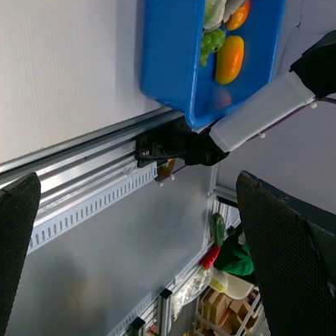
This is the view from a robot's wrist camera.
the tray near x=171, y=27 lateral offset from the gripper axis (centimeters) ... 5.6 to the right
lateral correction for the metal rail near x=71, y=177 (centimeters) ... 10.7 to the left
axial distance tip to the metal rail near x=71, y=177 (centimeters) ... 19.9
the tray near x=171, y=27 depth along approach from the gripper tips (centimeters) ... 38.3
